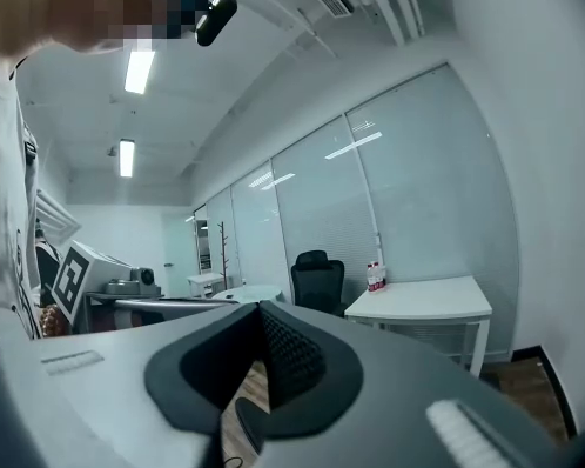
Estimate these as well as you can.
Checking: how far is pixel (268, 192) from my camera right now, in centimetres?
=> Roughly 234.2 cm.
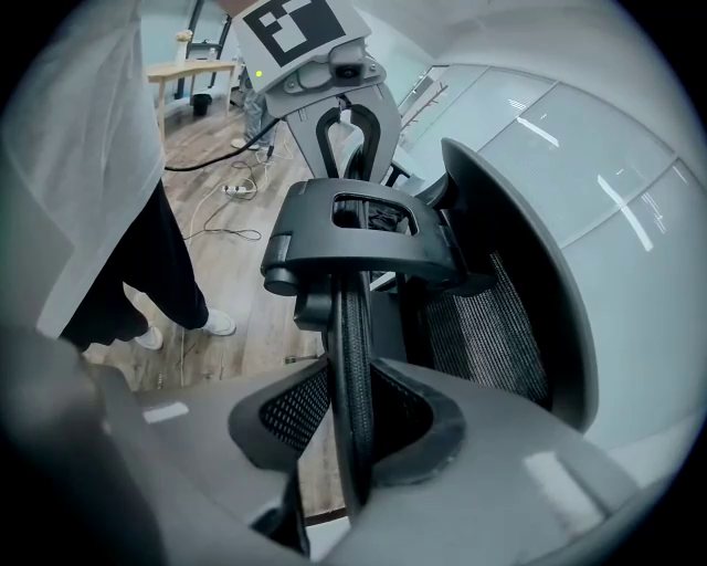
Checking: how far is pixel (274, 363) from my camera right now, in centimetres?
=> Roughly 84.8 cm.
